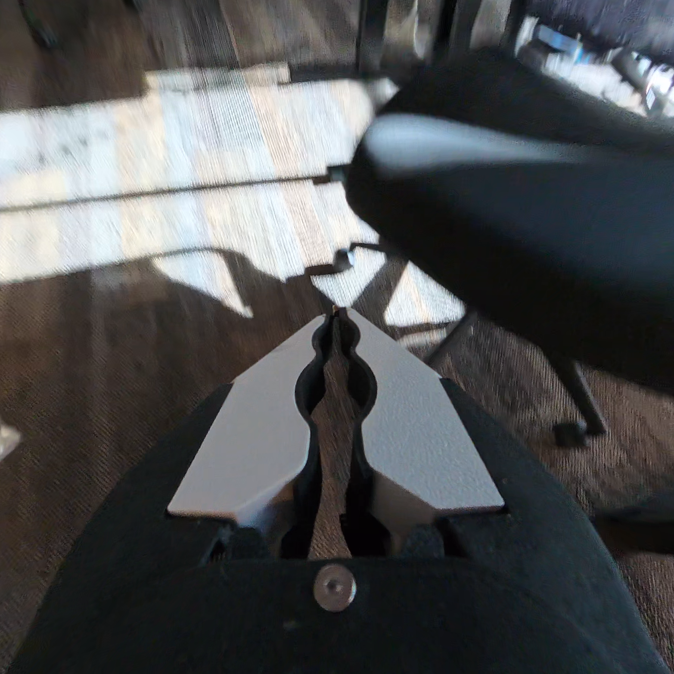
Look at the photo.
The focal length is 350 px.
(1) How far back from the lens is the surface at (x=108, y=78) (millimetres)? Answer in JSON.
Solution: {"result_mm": 1207}
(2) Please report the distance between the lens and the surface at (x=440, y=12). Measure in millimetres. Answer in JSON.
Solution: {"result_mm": 378}
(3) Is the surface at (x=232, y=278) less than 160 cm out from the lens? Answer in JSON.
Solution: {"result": true}
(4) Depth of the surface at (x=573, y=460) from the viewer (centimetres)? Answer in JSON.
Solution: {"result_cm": 70.5}
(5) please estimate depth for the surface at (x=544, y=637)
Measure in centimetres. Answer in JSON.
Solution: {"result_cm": 4.4}
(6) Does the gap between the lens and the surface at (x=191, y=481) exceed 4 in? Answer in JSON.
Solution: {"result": false}
